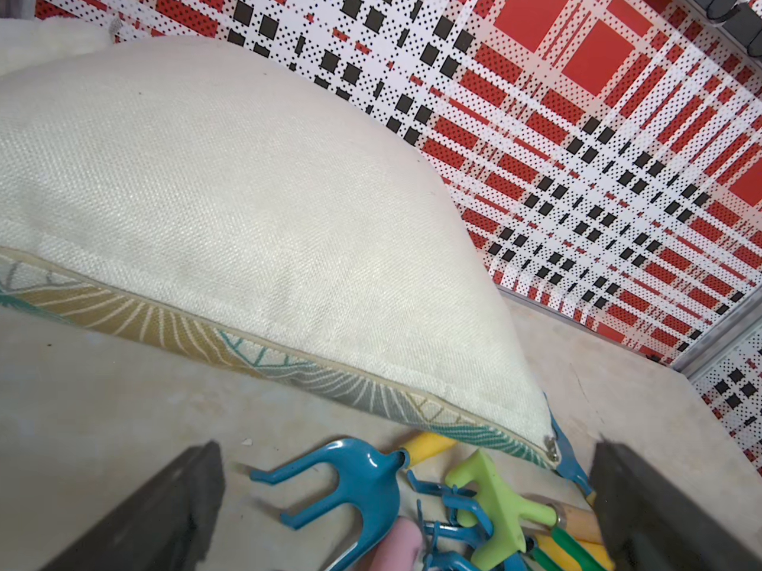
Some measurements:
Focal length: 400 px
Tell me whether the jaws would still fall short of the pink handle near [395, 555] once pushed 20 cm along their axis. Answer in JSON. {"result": false}
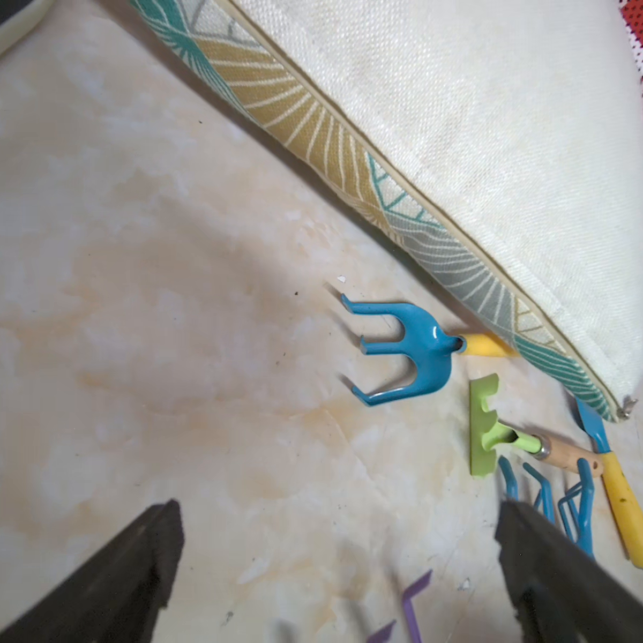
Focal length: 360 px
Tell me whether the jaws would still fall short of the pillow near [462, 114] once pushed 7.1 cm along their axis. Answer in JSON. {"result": true}
